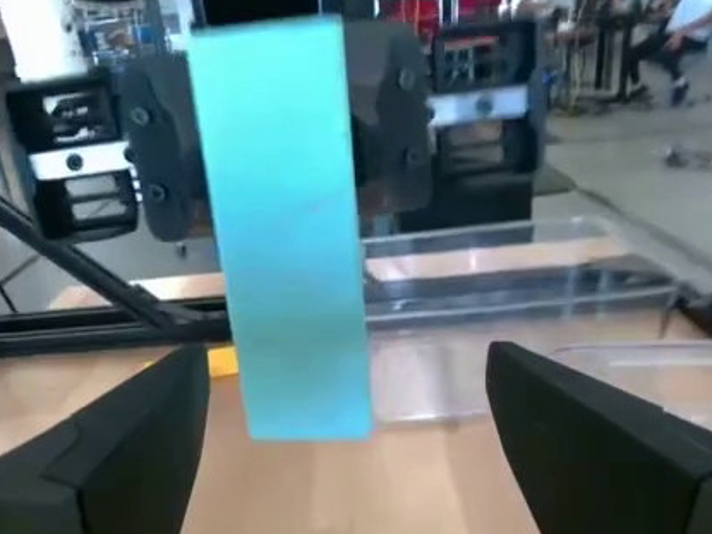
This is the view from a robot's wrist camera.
Q1. For alignment with the teal block at 280,225, how should the TCP move across and up or down in its own frame in centimetres? Number only. Count right and up as positive.
A1. -1.5, 2.5

Q2. How far away along the pointing direction is the teal block at 280,225 from the gripper fingertips in centimetres? Number only.
A2. 1.4

